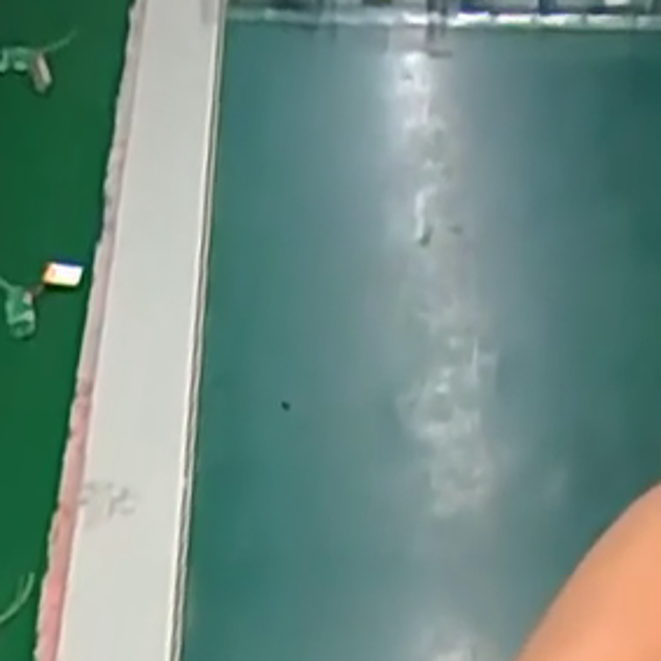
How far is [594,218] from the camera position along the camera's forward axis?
0.595m

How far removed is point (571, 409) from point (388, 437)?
71mm

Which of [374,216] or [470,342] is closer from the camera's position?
[470,342]

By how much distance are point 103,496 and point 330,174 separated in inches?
7.72

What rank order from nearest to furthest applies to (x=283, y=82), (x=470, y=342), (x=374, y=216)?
(x=470, y=342) < (x=374, y=216) < (x=283, y=82)

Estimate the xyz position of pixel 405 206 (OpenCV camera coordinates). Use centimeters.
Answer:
(3.3, -5.4, 60.9)

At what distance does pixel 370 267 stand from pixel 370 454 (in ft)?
0.307

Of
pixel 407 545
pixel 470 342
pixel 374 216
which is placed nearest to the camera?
pixel 407 545

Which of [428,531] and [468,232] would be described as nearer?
[428,531]

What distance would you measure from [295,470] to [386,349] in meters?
0.067

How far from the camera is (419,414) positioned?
0.531 meters

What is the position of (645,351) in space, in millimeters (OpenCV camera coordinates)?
(126, 8, 546)

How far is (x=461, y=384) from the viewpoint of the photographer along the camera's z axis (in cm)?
53.6

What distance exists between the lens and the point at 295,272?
0.594 m

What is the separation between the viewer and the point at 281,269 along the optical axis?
1.973 ft

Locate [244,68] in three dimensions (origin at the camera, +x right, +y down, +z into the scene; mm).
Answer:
(-42, -130, 702)

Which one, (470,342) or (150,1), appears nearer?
(470,342)

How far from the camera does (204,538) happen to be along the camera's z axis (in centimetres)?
49.1

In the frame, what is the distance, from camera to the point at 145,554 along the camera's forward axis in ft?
1.633

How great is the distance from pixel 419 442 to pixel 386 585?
6.4cm

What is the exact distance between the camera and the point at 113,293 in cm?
57.2

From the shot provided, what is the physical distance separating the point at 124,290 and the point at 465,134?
175 mm

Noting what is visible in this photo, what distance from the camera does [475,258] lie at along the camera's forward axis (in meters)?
0.578
